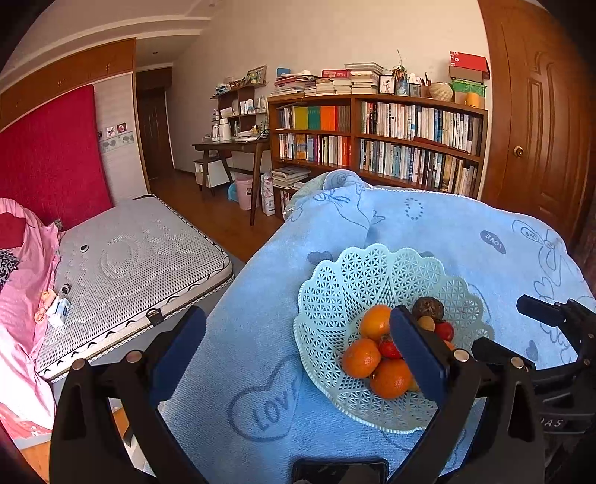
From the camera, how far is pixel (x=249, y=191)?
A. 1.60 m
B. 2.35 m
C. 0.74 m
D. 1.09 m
B
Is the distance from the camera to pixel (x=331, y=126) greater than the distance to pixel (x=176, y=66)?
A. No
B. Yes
A
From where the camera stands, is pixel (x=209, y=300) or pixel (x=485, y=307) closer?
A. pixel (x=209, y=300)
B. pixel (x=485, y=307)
B
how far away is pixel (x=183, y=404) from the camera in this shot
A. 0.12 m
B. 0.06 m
A
